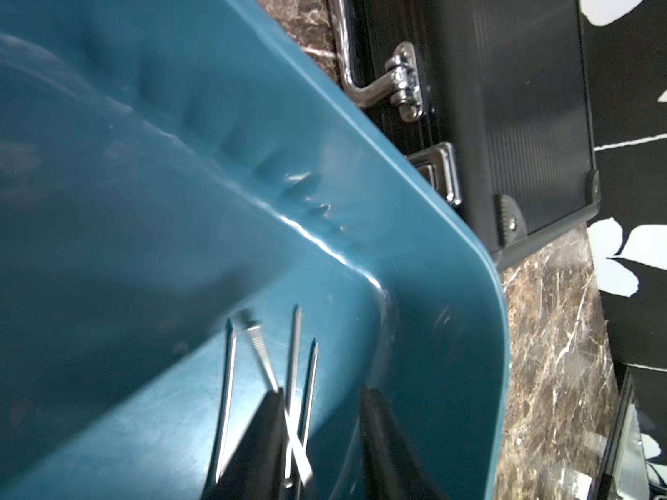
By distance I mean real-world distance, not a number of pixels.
distance from the spot at pixel (270, 206) to the spot at pixel (489, 368) is roughly 0.122 m
Of the spot at pixel (270, 206) and the spot at pixel (580, 401), the lower depth value goes to the spot at pixel (270, 206).
The actual distance between the spot at pixel (268, 352) and the spot at pixel (481, 45) is close to 0.173 m.
The depth of the spot at pixel (441, 257) is 0.125 m.
From the viewpoint of this photo, the spot at pixel (268, 352) is 0.131 m away.
From the viewpoint of this photo, the spot at pixel (489, 368) is 0.133 m away.
The distance from the camera to the spot at pixel (269, 400) comes out to 0.087 m.
The spot at pixel (481, 45) appears at a camera distance of 0.139 m.
